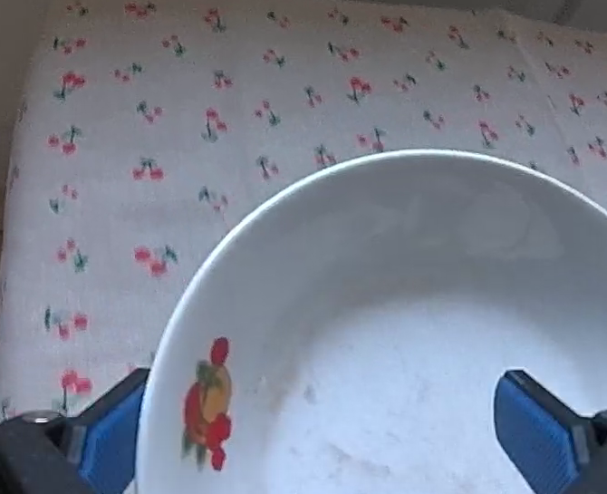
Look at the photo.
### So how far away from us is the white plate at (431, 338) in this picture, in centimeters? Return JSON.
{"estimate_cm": 18.4}

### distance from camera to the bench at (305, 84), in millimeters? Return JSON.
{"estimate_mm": 346}

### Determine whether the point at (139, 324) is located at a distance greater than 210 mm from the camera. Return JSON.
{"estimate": true}

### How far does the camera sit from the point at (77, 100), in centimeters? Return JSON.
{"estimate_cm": 30.7}

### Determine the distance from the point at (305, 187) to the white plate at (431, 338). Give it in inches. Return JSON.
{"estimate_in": 2.3}

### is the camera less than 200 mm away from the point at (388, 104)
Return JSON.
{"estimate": false}

